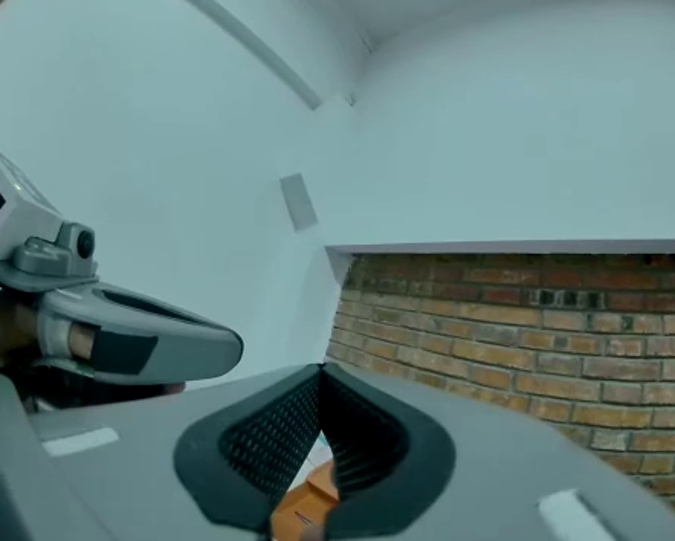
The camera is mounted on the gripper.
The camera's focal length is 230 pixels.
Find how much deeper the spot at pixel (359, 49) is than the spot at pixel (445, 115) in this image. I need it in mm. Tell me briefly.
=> 451 millimetres behind.
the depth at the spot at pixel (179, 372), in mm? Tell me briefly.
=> I'd say 98 millimetres.
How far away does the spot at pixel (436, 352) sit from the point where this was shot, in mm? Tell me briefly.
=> That's 674 millimetres.
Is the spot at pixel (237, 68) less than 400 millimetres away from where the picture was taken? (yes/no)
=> No.
